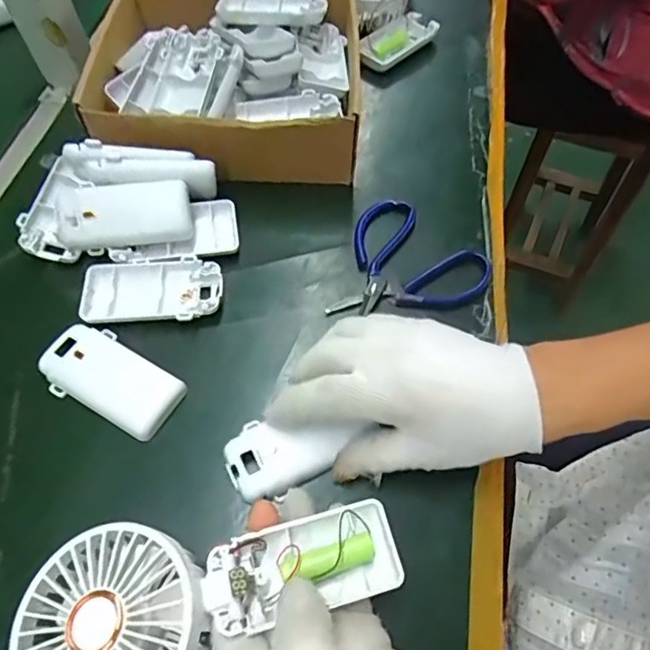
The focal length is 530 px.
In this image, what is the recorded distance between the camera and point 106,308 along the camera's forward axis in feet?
1.219

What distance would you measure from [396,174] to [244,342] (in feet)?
0.668

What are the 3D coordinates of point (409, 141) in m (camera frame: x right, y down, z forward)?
(0.074, -0.163, 0.465)

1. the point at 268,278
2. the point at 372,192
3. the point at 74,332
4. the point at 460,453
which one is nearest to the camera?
the point at 460,453

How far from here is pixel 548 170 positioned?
4.043 ft

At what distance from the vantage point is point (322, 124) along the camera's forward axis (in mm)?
393

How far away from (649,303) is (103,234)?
1215 mm

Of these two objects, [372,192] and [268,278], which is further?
[372,192]

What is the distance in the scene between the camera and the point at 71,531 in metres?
0.311

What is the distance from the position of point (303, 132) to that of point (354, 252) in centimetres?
9.8

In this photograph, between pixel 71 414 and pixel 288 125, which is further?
pixel 288 125

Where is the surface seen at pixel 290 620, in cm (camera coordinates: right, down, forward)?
(-1.5, 13.0, 23.2)

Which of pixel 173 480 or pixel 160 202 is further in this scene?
pixel 160 202

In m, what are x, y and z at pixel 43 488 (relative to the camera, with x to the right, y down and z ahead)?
(-0.170, 0.099, 0.323)

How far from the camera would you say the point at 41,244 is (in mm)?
395

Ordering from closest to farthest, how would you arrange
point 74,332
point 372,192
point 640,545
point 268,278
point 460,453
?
point 460,453
point 640,545
point 74,332
point 268,278
point 372,192

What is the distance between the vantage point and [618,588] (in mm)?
319

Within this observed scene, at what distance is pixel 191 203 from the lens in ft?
1.350

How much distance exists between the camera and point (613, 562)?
326 millimetres

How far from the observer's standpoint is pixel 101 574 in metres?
0.257

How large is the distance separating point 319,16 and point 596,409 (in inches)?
15.52

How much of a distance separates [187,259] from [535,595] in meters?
0.340

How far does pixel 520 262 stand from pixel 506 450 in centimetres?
93.5
